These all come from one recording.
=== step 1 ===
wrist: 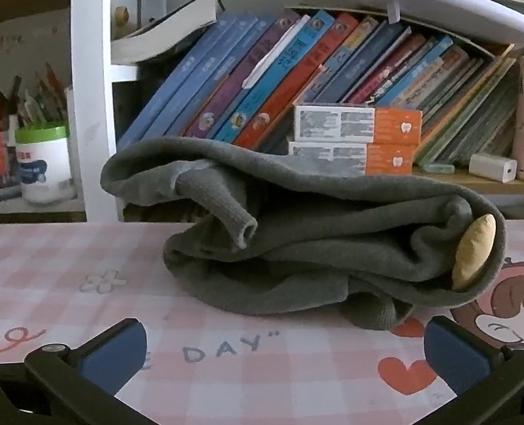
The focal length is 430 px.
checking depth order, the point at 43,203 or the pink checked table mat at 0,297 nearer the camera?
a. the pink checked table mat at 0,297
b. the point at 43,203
a
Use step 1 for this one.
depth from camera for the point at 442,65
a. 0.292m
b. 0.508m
b
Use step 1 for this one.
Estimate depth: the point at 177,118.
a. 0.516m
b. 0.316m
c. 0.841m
a
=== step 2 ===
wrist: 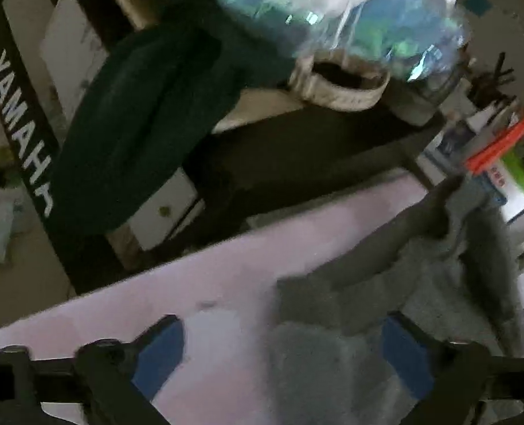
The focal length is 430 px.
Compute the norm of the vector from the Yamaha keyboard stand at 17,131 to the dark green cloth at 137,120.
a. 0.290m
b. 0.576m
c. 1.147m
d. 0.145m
b
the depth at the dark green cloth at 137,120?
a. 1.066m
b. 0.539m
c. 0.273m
c
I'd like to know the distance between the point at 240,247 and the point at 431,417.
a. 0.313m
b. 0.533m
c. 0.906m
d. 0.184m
d
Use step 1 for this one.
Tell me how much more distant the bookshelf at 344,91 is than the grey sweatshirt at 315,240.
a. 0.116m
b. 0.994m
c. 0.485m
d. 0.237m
d
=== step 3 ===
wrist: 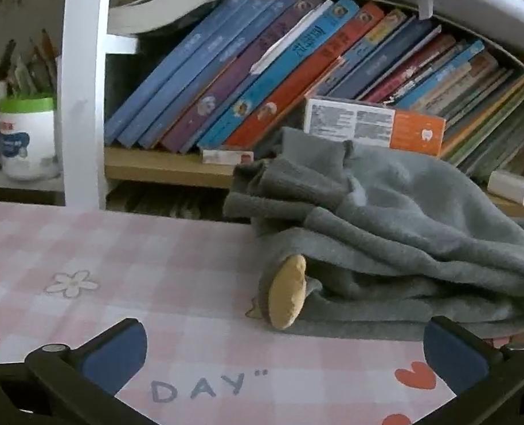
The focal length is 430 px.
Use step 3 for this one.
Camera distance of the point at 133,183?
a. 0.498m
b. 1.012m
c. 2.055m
a
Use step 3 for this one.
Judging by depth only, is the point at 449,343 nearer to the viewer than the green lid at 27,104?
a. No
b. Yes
b
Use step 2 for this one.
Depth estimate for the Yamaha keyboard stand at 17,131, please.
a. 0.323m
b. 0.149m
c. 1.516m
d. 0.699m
d
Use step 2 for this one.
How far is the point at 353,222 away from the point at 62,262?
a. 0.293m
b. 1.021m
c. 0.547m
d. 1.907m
c
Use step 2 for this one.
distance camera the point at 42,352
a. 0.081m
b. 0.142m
b
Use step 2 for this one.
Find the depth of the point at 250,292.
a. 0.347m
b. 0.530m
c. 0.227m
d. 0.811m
c
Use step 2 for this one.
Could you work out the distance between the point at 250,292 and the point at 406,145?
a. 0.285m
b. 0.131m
a
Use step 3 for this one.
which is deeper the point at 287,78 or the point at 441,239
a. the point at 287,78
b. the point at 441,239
a
